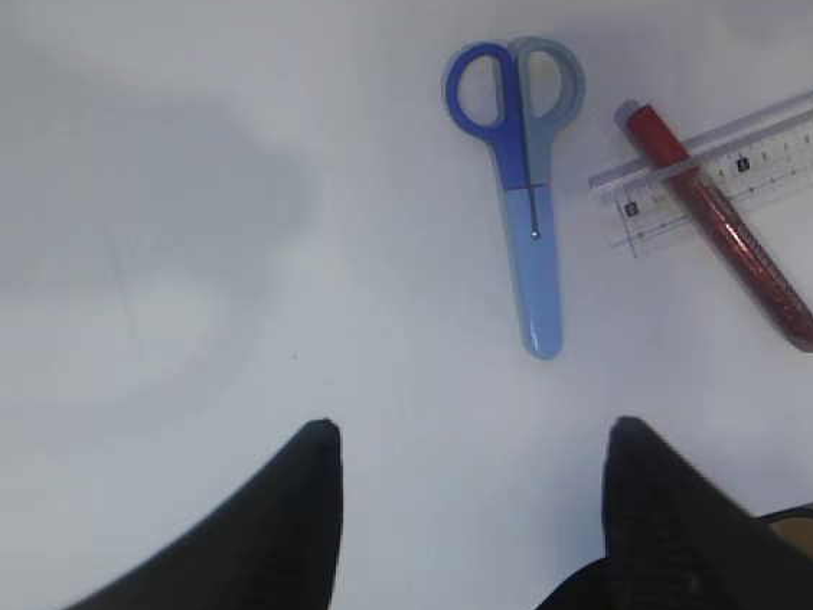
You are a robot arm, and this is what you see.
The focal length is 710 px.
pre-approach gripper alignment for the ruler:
right: 13 centimetres and up: 2 centimetres
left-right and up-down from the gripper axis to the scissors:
right: 2 centimetres and up: 3 centimetres
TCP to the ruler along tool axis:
19 centimetres
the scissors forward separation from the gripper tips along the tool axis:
17 centimetres
